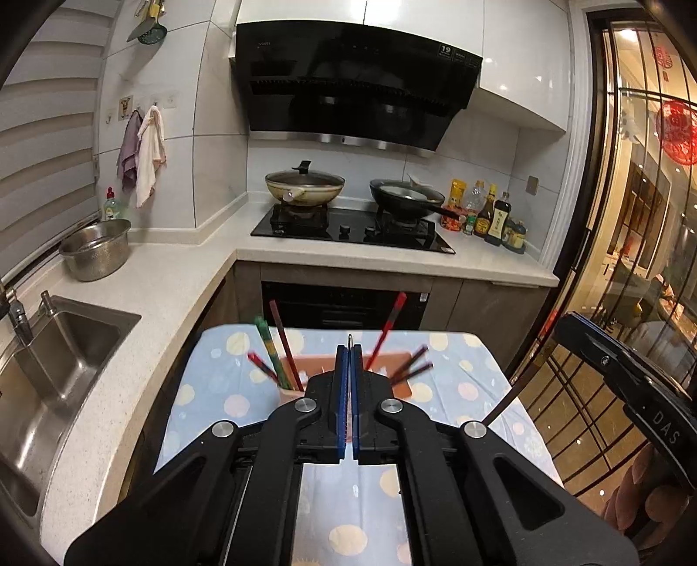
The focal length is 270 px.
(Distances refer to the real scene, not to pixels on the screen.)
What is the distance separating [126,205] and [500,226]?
1.564 m

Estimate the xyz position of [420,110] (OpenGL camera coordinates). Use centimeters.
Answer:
(30.2, 73.3, -94.6)

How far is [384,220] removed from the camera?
1104 millimetres

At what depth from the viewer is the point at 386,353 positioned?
1.197ft

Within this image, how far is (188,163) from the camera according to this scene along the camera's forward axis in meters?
0.644

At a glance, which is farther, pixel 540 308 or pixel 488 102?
pixel 540 308

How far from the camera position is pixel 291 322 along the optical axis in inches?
38.11

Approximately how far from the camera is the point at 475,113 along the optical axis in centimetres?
109.7

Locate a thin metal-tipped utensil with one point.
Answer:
[349, 338]

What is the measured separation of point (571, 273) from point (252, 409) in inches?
51.65

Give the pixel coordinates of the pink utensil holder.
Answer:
(403,390)

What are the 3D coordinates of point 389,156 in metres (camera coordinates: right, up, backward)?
(0.200, 0.624, -1.214)

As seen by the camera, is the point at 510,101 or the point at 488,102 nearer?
the point at 510,101

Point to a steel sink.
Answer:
(56, 369)

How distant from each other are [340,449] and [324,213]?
110.2 centimetres

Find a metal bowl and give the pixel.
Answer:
(95, 248)

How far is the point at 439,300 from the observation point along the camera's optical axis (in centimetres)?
95.3

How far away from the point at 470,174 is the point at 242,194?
119.2 centimetres

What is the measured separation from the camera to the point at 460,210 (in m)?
1.222

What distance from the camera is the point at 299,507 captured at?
0.264m

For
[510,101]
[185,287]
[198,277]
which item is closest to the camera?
[185,287]
